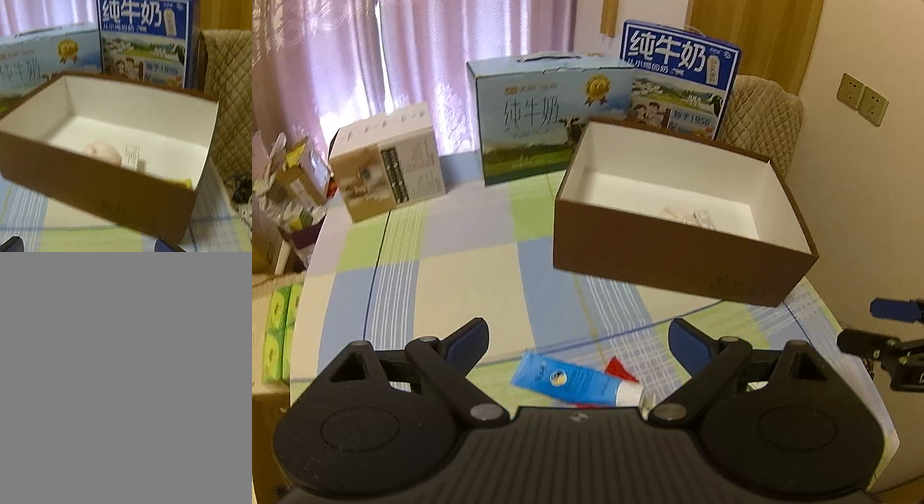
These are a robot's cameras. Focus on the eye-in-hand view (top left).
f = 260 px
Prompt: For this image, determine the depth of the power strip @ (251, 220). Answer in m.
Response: Around 0.65 m.

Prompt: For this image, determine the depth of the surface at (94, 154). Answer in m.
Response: Around 0.42 m.

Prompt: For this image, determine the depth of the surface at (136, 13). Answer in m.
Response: Around 0.55 m.

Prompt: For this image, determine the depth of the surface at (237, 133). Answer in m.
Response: Around 0.77 m.

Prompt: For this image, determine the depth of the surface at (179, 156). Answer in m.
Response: Around 0.50 m.

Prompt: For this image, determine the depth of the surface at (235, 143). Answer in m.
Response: Around 0.79 m.

